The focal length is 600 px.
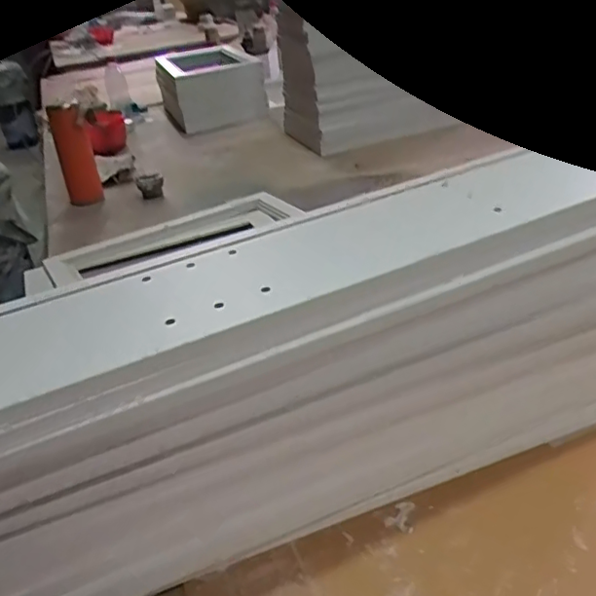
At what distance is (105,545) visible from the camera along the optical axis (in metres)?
0.405

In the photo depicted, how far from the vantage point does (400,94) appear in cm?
139.5

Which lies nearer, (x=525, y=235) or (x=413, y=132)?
(x=525, y=235)

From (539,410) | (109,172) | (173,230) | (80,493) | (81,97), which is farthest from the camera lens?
(81,97)

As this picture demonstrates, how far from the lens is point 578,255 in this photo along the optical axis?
467 millimetres

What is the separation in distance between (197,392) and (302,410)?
0.290ft

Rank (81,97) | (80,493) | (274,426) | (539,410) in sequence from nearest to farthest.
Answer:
1. (80,493)
2. (274,426)
3. (539,410)
4. (81,97)

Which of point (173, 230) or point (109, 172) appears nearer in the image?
point (173, 230)

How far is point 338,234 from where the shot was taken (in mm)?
474

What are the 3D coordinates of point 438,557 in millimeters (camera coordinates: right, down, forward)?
(109, 201, 461)

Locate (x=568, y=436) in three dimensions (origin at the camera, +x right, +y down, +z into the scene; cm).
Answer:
(24.7, 12.7, 54.3)

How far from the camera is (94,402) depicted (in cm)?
32.9

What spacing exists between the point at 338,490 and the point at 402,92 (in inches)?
44.93

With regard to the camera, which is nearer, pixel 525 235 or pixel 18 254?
pixel 525 235

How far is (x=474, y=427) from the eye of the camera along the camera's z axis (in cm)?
50.5

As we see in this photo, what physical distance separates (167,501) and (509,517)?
0.275 metres

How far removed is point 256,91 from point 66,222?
0.803 meters

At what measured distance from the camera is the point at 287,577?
45.7 cm

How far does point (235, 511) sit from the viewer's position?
17.56 inches

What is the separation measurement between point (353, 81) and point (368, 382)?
1.061 metres

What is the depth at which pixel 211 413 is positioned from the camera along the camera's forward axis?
0.378 m

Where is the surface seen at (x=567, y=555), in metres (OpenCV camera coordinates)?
(0.203, 0.194, 0.449)

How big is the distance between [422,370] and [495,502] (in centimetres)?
14.1
